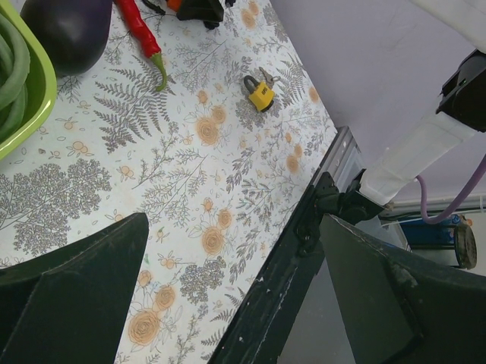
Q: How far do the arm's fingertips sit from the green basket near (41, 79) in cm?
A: About 22.5 centimeters straight-line.
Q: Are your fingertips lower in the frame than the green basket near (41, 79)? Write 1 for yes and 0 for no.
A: 1.
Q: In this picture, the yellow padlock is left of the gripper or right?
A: Easy: right.
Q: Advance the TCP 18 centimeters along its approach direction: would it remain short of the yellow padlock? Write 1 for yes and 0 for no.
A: 1
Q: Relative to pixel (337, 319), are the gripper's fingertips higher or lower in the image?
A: The gripper's fingertips are higher in the image.
